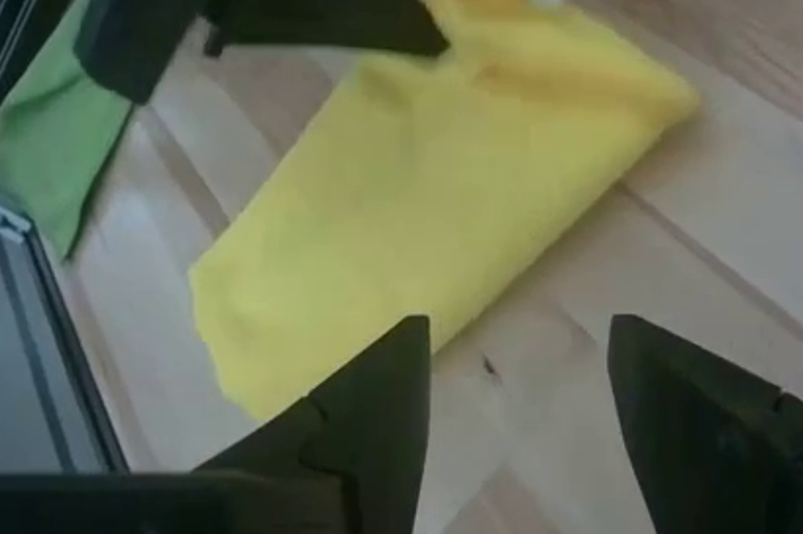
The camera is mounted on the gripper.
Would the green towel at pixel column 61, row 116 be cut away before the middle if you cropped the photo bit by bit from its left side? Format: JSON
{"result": "yes"}
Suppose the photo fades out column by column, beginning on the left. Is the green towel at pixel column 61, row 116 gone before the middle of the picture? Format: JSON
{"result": "yes"}
